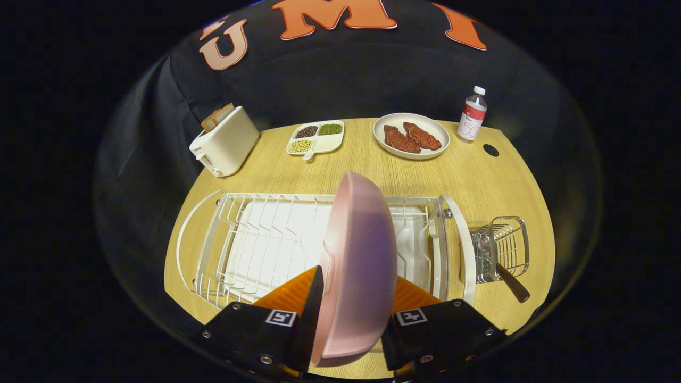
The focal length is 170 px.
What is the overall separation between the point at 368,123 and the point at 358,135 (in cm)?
7.2

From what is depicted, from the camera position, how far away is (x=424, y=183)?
31.8 cm

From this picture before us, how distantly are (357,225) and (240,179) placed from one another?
436 millimetres

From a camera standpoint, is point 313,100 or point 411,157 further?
point 313,100

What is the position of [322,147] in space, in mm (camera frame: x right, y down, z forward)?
(-58, -143, 406)

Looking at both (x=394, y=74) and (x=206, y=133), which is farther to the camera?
(x=394, y=74)

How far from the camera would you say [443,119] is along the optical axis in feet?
1.564

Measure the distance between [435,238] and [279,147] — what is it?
0.467 m

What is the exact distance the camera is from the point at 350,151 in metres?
0.399

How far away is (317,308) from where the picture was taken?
8.1cm

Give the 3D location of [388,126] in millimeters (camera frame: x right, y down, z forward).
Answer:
(109, -215, 408)

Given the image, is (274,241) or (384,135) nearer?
(274,241)

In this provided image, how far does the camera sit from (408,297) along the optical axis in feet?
0.285

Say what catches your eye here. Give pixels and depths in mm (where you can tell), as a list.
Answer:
- white wire dish rack [255,244]
- pink plate [357,266]: 80 mm
- wooden desk [479,181]: 296 mm
- small wire basket [503,247]
- bottle [472,114]: 280 mm
- white toaster [225,141]: 357 mm

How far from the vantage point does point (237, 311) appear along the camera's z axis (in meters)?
0.057

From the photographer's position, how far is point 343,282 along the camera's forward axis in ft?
0.243

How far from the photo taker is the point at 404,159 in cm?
36.1
